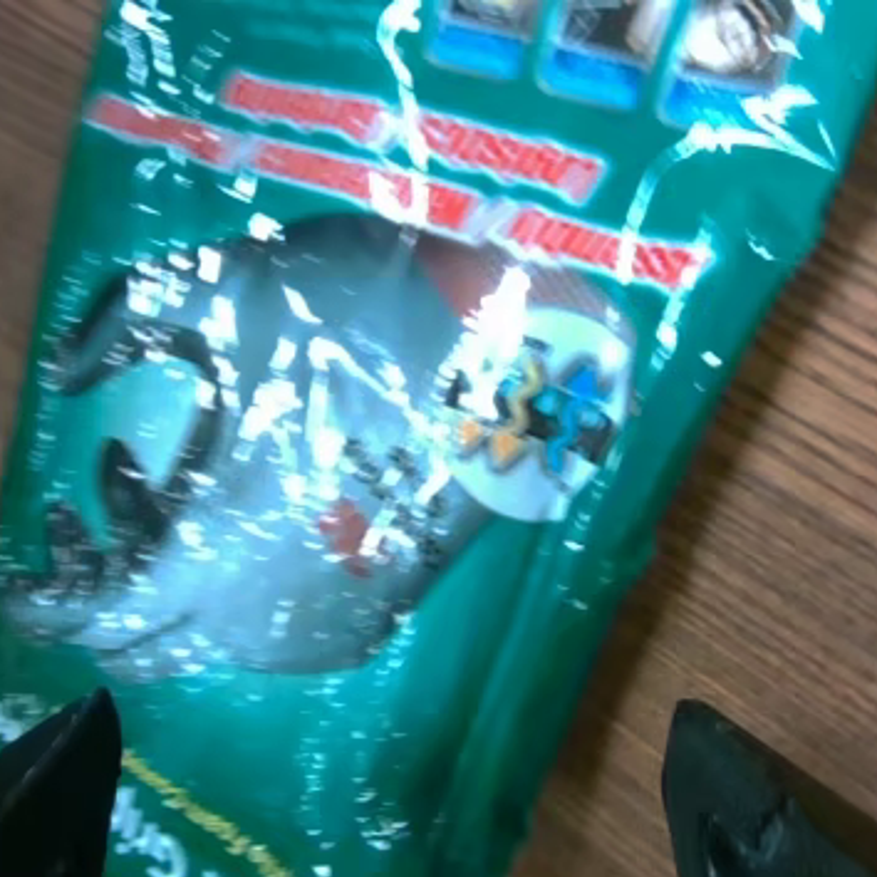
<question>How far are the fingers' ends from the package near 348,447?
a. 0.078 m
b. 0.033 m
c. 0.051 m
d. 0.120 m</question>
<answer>c</answer>
